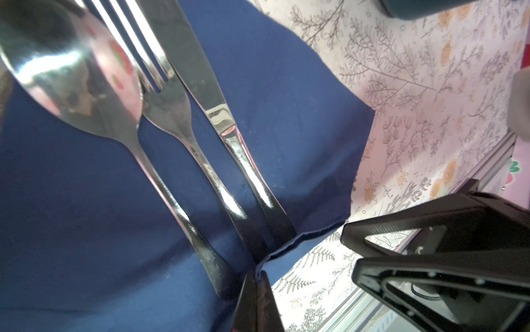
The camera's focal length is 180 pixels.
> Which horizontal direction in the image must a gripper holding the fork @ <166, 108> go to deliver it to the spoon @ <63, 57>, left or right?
left
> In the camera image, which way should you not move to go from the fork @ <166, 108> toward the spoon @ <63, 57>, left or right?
right
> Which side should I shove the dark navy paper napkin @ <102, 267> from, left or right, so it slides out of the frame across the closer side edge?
right
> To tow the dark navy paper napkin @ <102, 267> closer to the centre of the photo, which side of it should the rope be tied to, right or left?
right
